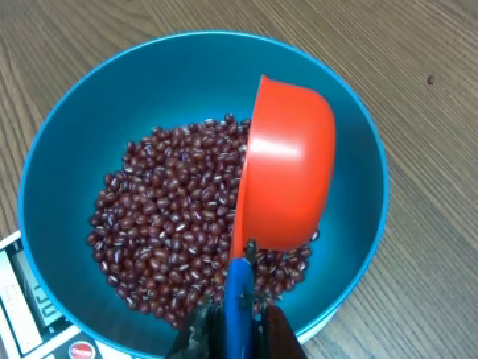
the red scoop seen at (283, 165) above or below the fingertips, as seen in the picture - above
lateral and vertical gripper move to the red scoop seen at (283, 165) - right 10 mm, up 20 mm
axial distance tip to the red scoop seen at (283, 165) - 44 mm
